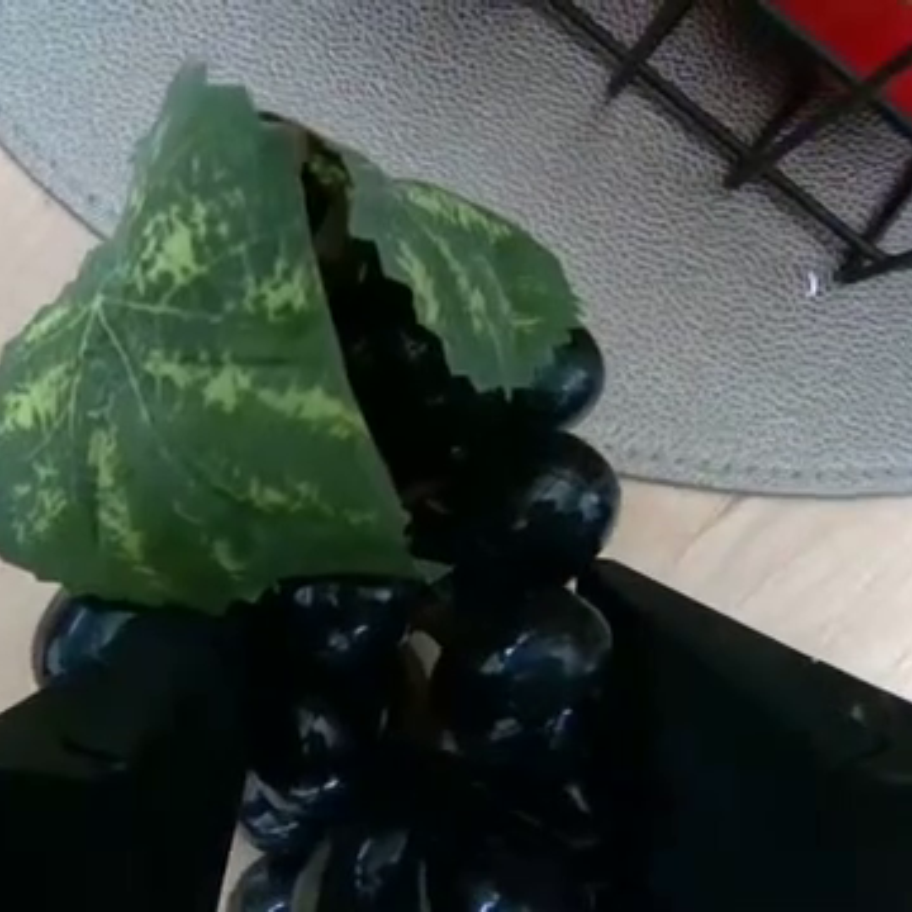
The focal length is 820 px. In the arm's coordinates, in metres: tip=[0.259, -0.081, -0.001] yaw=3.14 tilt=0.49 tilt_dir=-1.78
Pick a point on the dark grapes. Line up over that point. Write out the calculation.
Dark grapes: pixel (495, 505)
Spot straight below the gripper: (411, 605)
Gap right in the picture ≈ 0.004 m
Gap up in the picture ≈ 0.011 m
Picture right, in the arm's axes = (cos(yaw), sin(yaw)) = (cos(3.14), sin(3.14)) = (-1.000, 0.002)
Picture up, in the arm's axes = (-sin(yaw), cos(yaw)) = (-0.002, -1.000)
Move = gap right * picture right + gap up * picture up = 0.004 * (-1.000, 0.002) + 0.011 * (-0.002, -1.000) = (-0.004, -0.011) m
New position = tip + move = (0.259, -0.081) + (-0.004, -0.011) = (0.255, -0.092) m
Length of the move = sqrt((-0.004)^2 + (-0.011)^2) = 0.012 m
Lined up to begin with (within 0.02 m)? 0.012 < 0.02, so yes
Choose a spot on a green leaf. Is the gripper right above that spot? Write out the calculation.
Green leaf: pixel (191, 381)
Spot straight below the gripper: (411, 605)
Gap right in the picture ≈ -0.026 m
Gap up in the picture ≈ 0.021 m
Picture right, in the arm's axes = (cos(yaw), sin(yaw)) = (cos(3.14), sin(3.14)) = (-1.000, 0.002)
Picture up, in the arm's axes = (-sin(yaw), cos(yaw)) = (-0.002, -1.000)
Move = gap right * picture right + gap up * picture up = -0.026 * (-1.000, 0.002) + 0.021 * (-0.002, -1.000) = (0.026, -0.021) m
New position = tip + move = (0.259, -0.081) + (0.026, -0.021) = (0.285, -0.102) m
Length of the move = sqrt(0.026^2 + (-0.021)^2) = 0.033 m
Lined up (within 0.02 m)? 0.033 >= 0.02, so no
